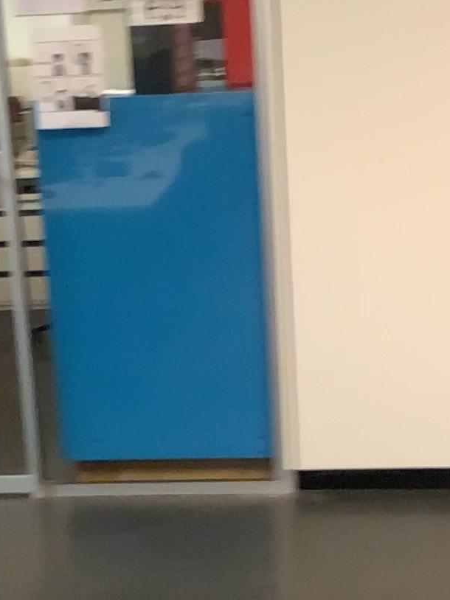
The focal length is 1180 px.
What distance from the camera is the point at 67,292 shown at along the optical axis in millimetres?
3655

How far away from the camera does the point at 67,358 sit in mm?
3700

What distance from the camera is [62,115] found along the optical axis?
11.6 feet

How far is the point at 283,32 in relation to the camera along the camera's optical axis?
337 centimetres

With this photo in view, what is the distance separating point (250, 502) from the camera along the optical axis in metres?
3.65

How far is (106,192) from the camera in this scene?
3.57 metres

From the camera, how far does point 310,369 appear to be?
361cm

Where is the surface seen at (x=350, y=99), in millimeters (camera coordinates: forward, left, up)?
(3405, -362, 583)

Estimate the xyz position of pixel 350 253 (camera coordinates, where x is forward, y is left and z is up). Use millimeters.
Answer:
(3516, -372, 139)

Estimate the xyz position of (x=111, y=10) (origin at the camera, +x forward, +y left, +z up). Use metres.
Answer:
(3.41, 0.33, 0.84)

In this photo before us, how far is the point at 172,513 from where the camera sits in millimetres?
3605

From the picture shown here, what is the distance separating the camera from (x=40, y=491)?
3790mm
